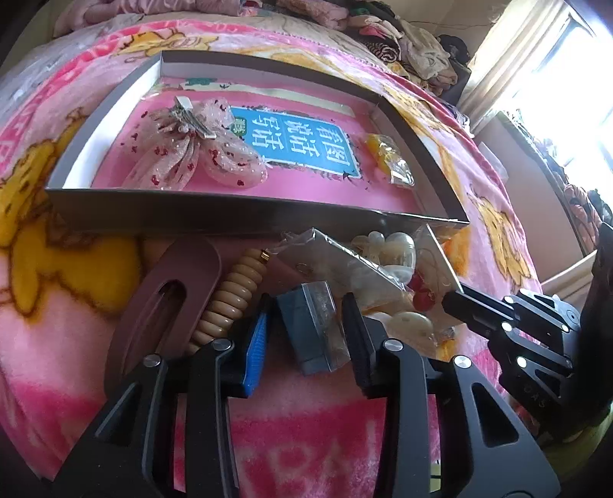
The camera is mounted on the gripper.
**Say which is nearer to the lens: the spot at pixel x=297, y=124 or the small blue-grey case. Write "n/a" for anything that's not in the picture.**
small blue-grey case

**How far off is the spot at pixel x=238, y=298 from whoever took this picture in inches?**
4.2

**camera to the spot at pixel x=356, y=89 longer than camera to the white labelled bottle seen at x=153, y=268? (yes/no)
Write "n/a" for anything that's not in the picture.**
n/a

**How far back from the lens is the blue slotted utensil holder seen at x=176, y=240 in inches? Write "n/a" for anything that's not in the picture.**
n/a

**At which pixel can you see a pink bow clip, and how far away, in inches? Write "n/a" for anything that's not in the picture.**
x=192, y=153, 4.7 inches

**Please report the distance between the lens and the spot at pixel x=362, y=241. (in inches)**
5.5

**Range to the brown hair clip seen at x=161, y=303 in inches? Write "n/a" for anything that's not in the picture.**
3.5

